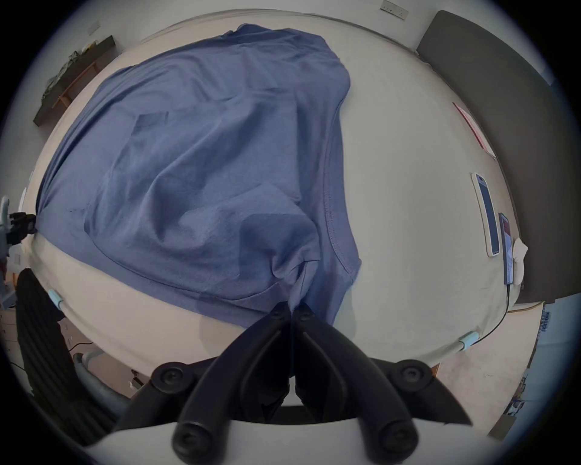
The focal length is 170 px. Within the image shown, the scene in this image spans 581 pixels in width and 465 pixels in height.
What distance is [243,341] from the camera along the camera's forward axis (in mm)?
68

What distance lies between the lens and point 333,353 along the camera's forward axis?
0.06 meters

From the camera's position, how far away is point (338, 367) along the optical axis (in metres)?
0.05

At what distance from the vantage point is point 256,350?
6.3 centimetres

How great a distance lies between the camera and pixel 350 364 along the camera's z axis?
53 millimetres

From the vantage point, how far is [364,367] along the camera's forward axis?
0.05 m

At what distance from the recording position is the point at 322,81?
0.541 feet

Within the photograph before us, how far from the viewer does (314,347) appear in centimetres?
6.8
